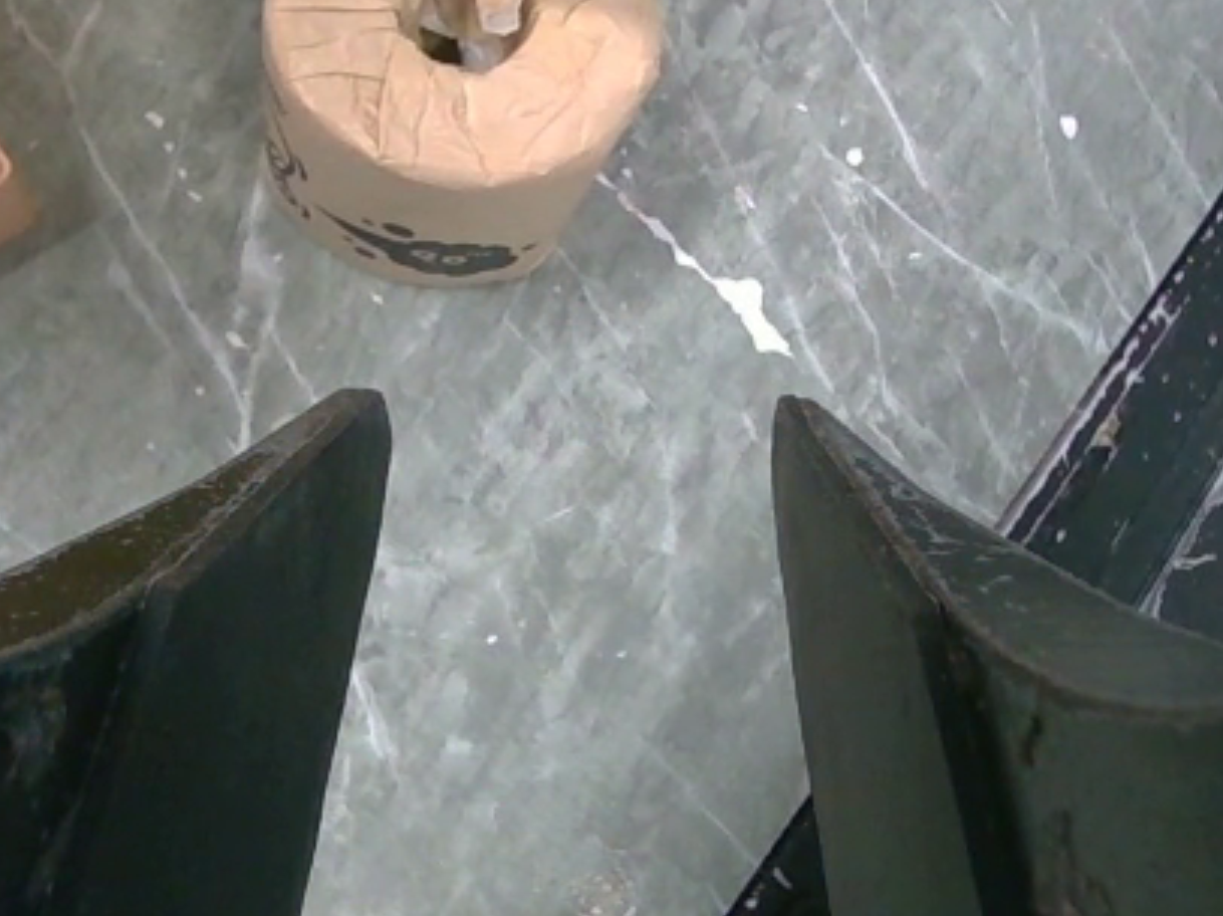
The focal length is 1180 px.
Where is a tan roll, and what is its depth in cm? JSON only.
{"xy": [435, 173], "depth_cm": 31.0}
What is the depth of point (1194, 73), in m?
0.537
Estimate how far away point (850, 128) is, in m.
0.480
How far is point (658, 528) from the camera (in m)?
0.414
